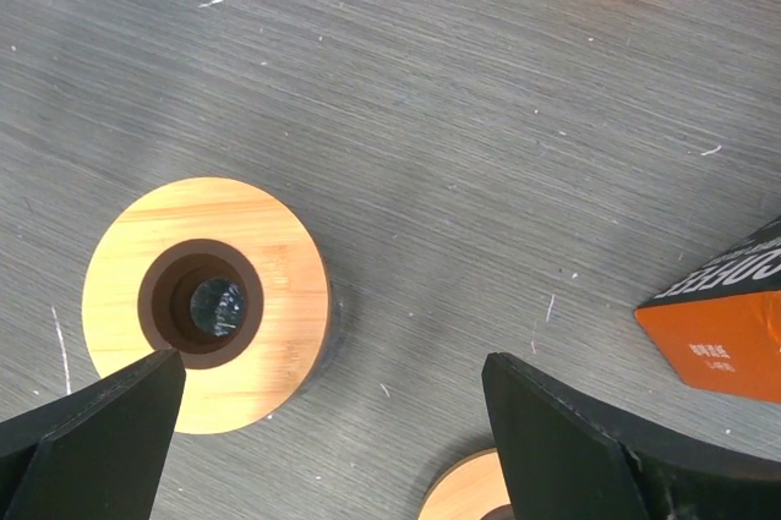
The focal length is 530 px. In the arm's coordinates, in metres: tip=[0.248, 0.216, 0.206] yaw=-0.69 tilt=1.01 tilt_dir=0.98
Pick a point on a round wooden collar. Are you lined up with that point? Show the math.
Round wooden collar: at (207, 229)
Going straight down, the gripper lands at: (378, 368)
Error right in the image ≈ -0.071 m
Error up in the image ≈ 0.064 m
Image right, in the arm's axes = (cos(yaw), sin(yaw)) = (cos(-0.69), sin(-0.69)) = (0.771, -0.637)
Image up, in the arm's axes = (-sin(yaw), cos(yaw)) = (0.637, 0.771)
Move = error right × image right + error up × image up = -0.071 × (0.771, -0.637) + 0.064 × (0.637, 0.771) = (-0.014, 0.095) m
Goal = tip + move = (0.248, 0.216) + (-0.014, 0.095) = (0.234, 0.311) m
Length of the move = √((-0.014)² + 0.095²) = 0.096 m
Lined up (within 0.02 m)? 0.096 ≥ 0.02, so no
